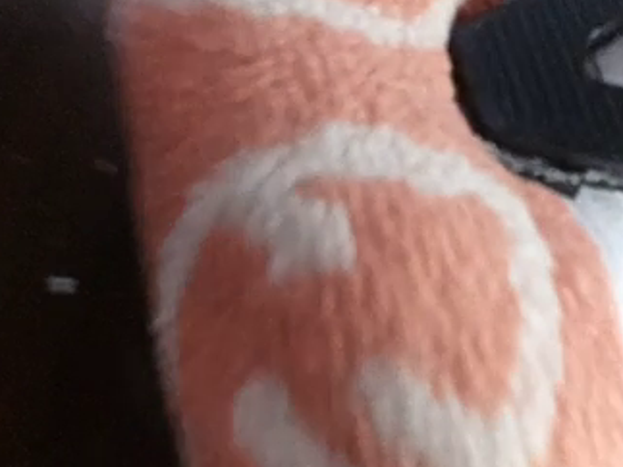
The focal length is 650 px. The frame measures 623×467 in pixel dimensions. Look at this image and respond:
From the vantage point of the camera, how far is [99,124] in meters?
0.11

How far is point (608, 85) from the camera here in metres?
0.07

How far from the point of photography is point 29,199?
0.10m

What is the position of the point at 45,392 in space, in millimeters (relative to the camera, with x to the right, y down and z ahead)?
(-42, 24, 95)

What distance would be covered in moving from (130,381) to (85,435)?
0.043ft

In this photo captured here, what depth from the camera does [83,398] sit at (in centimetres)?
10.0

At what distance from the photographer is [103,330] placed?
0.11 m

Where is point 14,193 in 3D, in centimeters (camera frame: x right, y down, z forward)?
(-4.7, -0.7, 9.5)

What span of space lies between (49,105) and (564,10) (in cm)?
8.0

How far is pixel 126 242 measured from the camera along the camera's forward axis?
0.367ft

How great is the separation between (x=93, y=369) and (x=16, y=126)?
1.62 inches

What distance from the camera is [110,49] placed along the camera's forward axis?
113mm

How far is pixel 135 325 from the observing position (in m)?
0.11

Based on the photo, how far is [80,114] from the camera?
0.11 metres

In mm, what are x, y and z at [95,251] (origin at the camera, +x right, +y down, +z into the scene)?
(-37, 3, 106)
